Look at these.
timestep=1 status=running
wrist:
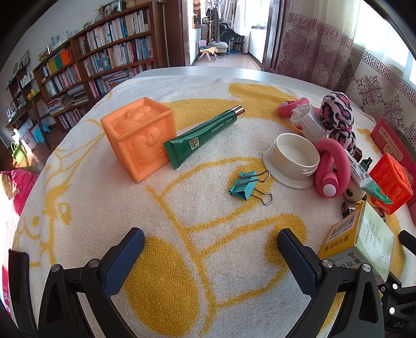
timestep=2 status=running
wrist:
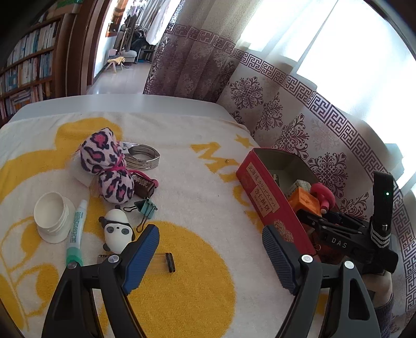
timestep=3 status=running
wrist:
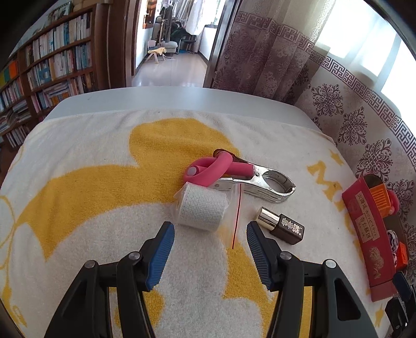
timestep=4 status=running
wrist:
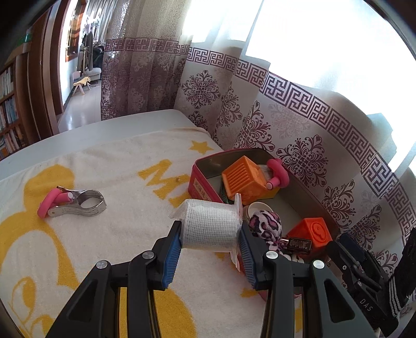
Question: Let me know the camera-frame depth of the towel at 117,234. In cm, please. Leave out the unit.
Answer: 19.1

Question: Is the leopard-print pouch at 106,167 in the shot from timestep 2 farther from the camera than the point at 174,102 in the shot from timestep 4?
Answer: no

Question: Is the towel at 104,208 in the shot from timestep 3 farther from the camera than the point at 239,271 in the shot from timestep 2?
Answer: no

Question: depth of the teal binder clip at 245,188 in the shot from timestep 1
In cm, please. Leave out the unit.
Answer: 12.5

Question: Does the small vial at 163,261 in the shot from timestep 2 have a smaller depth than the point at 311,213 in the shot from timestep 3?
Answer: yes

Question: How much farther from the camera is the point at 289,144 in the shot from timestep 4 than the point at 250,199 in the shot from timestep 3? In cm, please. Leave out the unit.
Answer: 11.5

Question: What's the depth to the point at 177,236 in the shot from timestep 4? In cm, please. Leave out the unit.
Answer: 9.5

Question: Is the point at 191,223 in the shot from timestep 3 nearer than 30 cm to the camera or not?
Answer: yes

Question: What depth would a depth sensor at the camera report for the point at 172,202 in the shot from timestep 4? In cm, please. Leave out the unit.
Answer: 25.1

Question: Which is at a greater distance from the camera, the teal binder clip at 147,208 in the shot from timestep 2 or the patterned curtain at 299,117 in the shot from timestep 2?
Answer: patterned curtain

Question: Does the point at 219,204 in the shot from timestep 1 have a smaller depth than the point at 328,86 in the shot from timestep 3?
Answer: yes

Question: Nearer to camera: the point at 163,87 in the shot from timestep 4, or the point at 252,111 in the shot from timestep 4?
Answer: point at 252,111 in the shot from timestep 4

